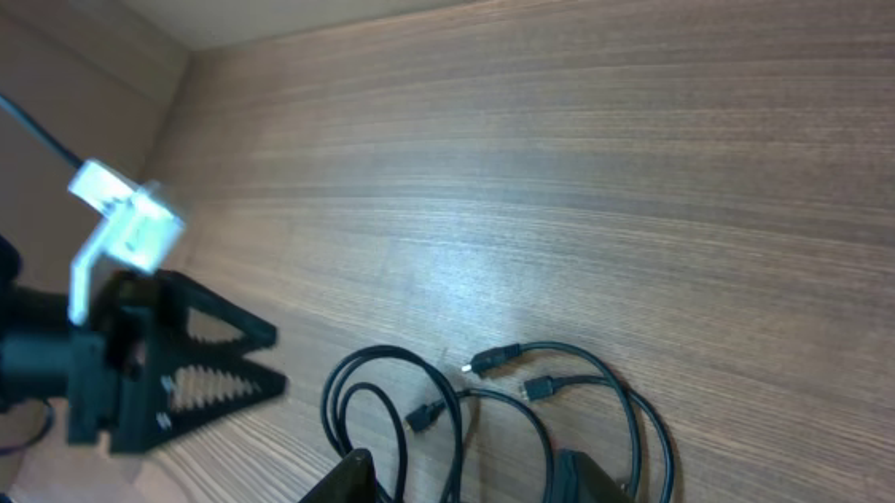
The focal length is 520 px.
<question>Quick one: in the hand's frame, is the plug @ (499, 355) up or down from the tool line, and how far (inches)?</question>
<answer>Down by 6.0 in</answer>
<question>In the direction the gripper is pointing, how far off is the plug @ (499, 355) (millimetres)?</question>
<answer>281 mm</answer>
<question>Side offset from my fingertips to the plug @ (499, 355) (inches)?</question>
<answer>Right by 0.8 in</answer>
